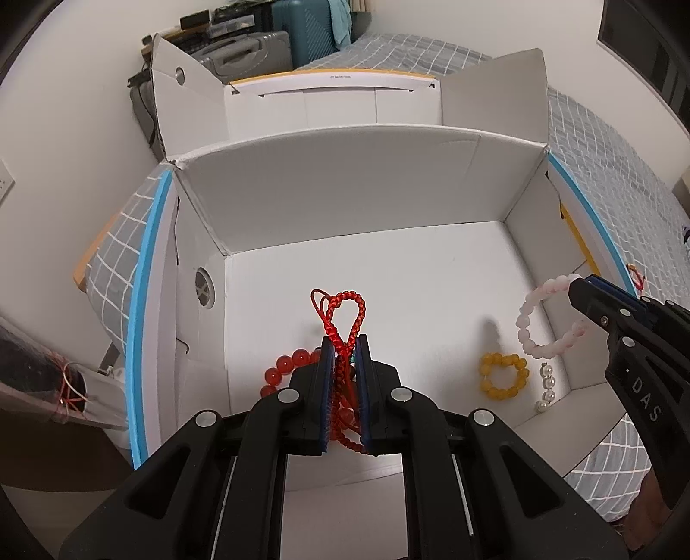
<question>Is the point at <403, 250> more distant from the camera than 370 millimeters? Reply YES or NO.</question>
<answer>NO</answer>
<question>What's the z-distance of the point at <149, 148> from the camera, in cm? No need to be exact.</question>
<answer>58 centimeters</answer>
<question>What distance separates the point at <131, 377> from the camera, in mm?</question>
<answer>85 millimeters</answer>
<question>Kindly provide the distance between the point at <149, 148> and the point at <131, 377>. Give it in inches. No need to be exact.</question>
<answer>33 inches</answer>
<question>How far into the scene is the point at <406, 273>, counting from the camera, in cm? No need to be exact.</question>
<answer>25 centimeters</answer>
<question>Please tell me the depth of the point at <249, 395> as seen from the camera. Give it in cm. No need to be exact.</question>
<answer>19 centimeters</answer>
